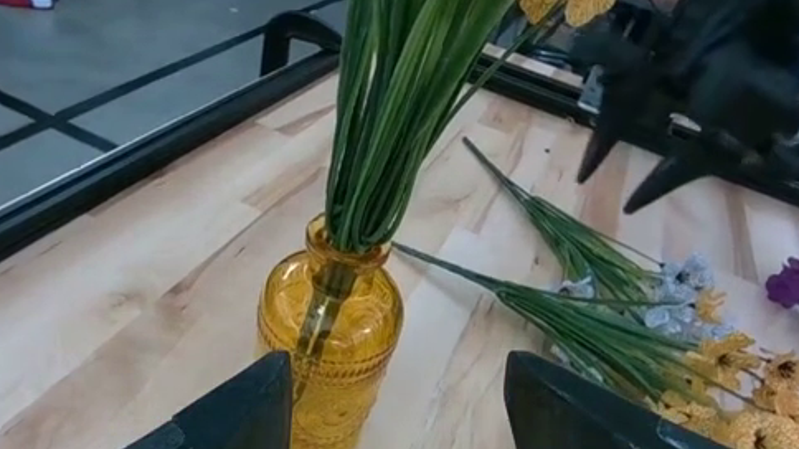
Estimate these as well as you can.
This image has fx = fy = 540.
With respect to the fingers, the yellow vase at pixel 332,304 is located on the left.
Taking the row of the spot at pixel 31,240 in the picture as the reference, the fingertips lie below it.
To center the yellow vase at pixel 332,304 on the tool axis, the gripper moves 1.8 centimeters to the left and 2.6 centimeters down.
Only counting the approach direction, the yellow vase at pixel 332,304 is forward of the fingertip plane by 10.5 centimeters.
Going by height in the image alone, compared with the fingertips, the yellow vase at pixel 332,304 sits higher.
